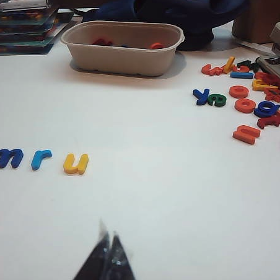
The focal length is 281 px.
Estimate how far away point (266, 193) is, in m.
0.251
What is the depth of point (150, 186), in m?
0.261
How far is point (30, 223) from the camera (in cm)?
23.4
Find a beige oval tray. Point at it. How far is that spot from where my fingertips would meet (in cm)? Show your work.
Where the fingertips would meet: at (109, 241), depth ≈ 9.6 cm
Beige oval tray: at (121, 52), depth ≈ 40.4 cm
Forward = object depth - fingertip depth = 40.4 - 9.6 = 30.8 cm
Right of the fingertips ≈ -1.3 cm
Down from the fingertips ≈ -15.0 cm
Total distance = √(forward² + right² + down²) = √(30.8² + (-1.3)² + (-15.0)²) = 34.3 cm
